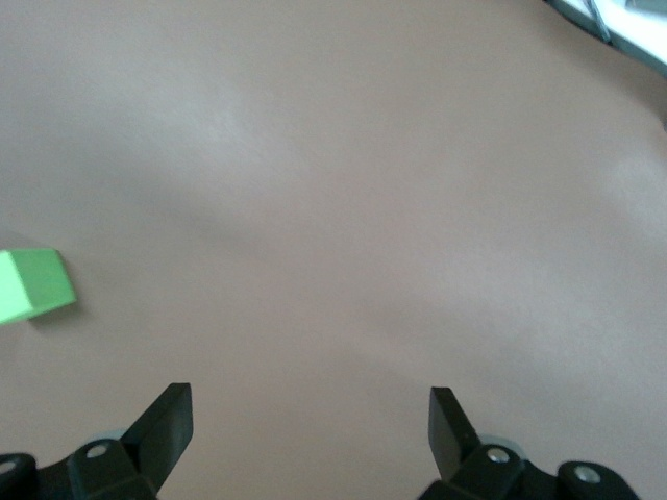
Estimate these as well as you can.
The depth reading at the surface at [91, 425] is 444 mm.
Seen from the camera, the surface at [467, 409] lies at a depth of 435 mm.
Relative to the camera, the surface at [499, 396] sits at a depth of 433 mm.
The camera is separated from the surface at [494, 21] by 403 mm.
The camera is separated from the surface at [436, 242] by 421 mm.
